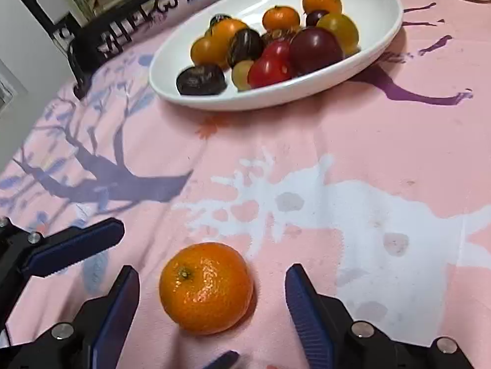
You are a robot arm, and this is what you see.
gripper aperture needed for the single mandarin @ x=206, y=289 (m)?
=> roughly 0.045 m
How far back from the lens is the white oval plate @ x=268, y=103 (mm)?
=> roughly 199 mm
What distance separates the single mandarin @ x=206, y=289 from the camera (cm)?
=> roughly 12.8 cm
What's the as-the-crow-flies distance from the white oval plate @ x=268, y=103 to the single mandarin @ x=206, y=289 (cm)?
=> roughly 13.1 cm
